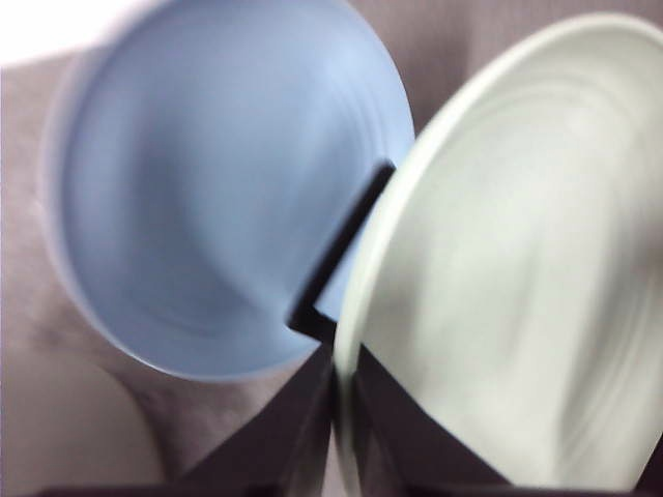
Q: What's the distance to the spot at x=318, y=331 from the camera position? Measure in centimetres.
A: 27.4 centimetres
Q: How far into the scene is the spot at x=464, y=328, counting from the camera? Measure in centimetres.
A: 15.8 centimetres
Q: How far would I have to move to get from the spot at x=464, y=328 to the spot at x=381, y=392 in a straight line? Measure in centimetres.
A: 7.8 centimetres
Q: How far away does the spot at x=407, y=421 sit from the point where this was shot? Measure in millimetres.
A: 78 millimetres
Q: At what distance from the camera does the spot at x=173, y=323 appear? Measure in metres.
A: 0.244 metres
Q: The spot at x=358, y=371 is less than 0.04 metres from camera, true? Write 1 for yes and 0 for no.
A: 0
